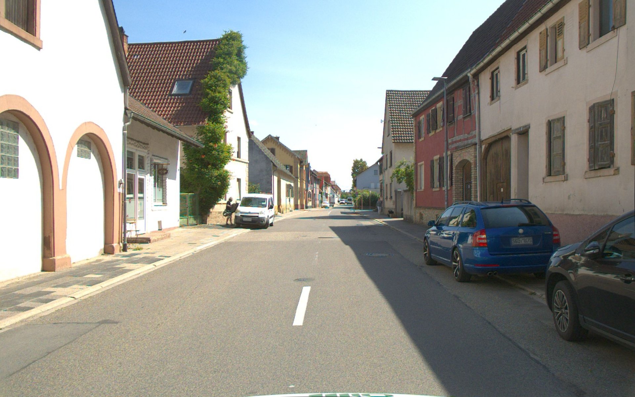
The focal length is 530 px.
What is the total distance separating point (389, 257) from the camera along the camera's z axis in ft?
45.2

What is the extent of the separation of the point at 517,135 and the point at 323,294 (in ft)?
35.1

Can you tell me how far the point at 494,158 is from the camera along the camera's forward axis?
63.1 ft

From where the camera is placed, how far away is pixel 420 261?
1292 cm

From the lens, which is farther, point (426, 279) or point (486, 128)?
point (486, 128)

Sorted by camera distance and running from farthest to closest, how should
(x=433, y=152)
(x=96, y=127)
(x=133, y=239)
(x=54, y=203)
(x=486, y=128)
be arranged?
(x=433, y=152)
(x=486, y=128)
(x=133, y=239)
(x=96, y=127)
(x=54, y=203)

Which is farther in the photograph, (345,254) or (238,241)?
(238,241)

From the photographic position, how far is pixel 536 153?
15.2m

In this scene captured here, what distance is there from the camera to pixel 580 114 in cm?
1267

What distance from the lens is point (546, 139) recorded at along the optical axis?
14537 millimetres

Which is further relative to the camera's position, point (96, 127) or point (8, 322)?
point (96, 127)

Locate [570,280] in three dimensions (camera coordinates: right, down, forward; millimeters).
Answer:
(2731, 899, 5894)

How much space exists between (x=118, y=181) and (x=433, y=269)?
8916mm

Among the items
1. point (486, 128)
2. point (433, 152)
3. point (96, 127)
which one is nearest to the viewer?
point (96, 127)

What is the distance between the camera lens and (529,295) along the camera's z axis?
840 centimetres

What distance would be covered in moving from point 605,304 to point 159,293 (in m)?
6.62

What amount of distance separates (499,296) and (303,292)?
10.6 feet

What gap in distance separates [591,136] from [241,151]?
1052 inches

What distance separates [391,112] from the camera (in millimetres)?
46049

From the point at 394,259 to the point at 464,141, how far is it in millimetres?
10559

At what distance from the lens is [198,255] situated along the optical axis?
1453 centimetres

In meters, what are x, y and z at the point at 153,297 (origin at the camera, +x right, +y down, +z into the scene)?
(-2.68, 1.54, 8.45)

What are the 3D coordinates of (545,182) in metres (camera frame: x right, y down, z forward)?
(6.10, -0.32, 14.59)
